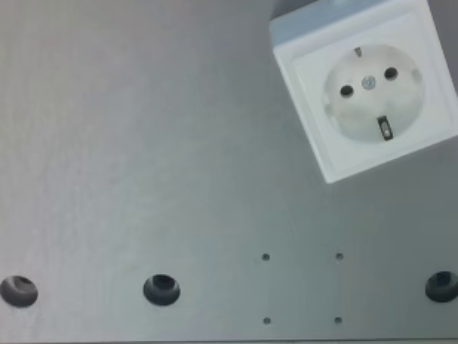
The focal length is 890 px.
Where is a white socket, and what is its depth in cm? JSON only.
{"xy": [360, 58], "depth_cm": 35.6}
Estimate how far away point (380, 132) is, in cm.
36.8
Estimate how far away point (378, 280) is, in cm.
44.8
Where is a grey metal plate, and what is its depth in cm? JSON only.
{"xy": [48, 101], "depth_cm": 40.3}
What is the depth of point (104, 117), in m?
0.407
